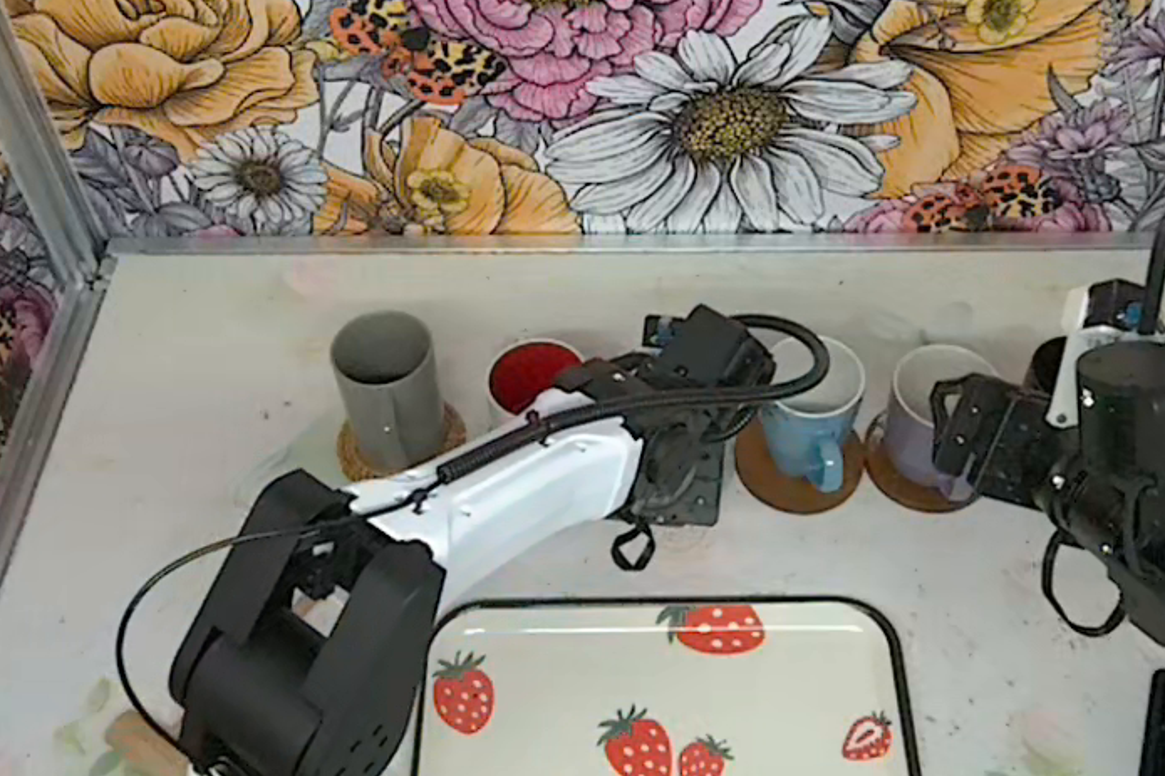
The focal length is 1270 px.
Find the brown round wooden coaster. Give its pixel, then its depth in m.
(882, 473), 1.077 m
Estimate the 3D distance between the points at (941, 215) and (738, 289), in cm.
22.4
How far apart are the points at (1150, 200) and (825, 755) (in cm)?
68.1
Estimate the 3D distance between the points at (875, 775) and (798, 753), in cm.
5.6
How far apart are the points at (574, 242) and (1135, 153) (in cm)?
55.3
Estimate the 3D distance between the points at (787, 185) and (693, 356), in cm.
49.3
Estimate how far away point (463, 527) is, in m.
0.59
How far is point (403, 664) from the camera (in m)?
0.55
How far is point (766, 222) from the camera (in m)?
1.29
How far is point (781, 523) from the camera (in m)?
1.05
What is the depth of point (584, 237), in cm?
129.1
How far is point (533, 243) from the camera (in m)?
1.29
